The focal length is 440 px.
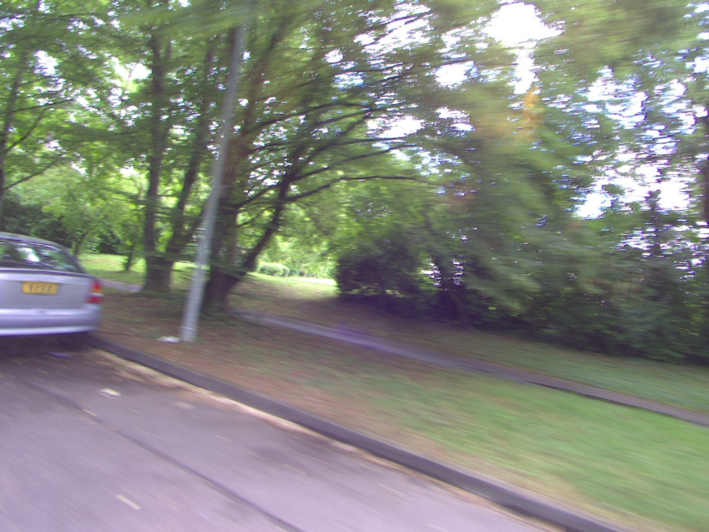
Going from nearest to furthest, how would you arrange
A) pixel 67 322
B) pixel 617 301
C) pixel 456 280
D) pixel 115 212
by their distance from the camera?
pixel 67 322 < pixel 617 301 < pixel 456 280 < pixel 115 212

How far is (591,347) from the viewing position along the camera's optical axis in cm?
1218

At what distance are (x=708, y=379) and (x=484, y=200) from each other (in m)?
8.62

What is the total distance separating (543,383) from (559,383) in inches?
15.1

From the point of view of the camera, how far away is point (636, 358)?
38.4ft

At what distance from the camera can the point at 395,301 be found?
16.6 m

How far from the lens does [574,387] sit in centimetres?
828

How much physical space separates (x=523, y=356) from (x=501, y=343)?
1.36 meters

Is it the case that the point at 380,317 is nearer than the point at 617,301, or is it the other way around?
the point at 617,301

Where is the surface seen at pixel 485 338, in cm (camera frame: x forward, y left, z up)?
(1319, -404, -214)

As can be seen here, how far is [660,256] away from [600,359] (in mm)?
3452

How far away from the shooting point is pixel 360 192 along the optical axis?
13625mm

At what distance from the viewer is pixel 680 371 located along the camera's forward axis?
10855 millimetres

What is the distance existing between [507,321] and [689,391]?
222 inches

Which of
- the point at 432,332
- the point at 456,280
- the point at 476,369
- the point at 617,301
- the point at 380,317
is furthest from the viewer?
the point at 456,280

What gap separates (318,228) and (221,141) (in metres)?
14.3

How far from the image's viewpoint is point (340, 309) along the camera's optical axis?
53.1ft

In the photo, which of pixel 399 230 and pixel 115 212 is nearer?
pixel 399 230

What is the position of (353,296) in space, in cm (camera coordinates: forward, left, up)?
(1789, 2, -121)

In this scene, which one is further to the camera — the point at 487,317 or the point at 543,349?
the point at 487,317

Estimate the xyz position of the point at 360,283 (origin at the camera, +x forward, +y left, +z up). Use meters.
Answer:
(17.56, -0.27, -0.67)

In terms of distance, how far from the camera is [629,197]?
7.46 m

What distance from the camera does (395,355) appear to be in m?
8.89
